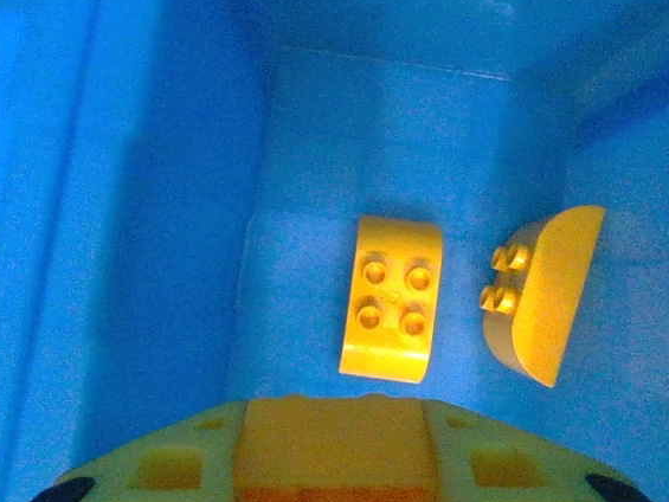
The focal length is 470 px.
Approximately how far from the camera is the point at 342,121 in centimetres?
18.9

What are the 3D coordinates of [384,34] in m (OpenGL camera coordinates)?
(0.018, 0.080, -0.171)

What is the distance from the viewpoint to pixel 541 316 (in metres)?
0.157

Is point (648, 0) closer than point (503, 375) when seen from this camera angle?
Yes

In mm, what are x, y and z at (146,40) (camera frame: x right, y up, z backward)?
(-34, 38, -84)

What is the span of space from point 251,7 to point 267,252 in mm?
87

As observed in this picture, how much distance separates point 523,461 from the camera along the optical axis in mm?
67

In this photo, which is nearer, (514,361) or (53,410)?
(53,410)

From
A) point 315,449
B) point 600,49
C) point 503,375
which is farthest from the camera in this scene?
point 503,375

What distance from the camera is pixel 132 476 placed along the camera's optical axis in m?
0.063

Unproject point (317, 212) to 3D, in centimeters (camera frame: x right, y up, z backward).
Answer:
(-0.7, 1.5, -18.7)

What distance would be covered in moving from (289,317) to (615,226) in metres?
0.120

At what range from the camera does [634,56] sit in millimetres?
148

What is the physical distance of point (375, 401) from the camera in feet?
0.254

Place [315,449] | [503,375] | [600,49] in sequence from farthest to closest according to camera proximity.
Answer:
1. [503,375]
2. [600,49]
3. [315,449]

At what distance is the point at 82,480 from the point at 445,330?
14.5cm

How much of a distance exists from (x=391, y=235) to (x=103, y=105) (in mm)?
109

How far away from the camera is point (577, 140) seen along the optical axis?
0.182 meters

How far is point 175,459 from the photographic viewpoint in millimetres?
69

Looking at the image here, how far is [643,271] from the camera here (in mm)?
137

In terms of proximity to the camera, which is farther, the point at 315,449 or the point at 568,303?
the point at 568,303

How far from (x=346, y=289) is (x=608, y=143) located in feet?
0.355

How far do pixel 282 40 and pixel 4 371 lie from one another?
155 mm
